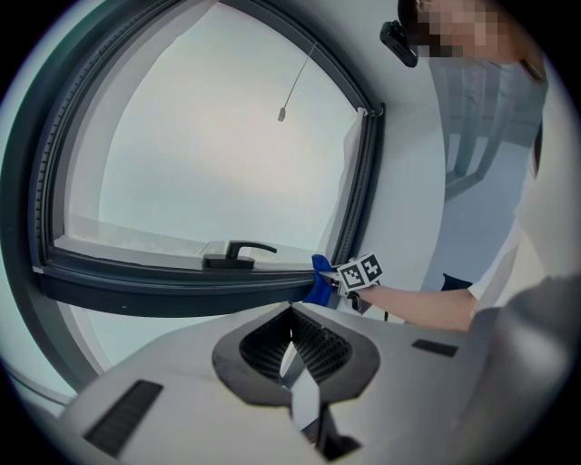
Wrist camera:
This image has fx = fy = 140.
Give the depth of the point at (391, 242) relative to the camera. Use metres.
0.418
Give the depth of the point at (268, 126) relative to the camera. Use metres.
0.283
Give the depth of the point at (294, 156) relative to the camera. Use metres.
0.350
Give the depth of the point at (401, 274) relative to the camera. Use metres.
0.371
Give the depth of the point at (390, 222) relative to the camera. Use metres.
0.429
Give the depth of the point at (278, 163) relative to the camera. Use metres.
0.327
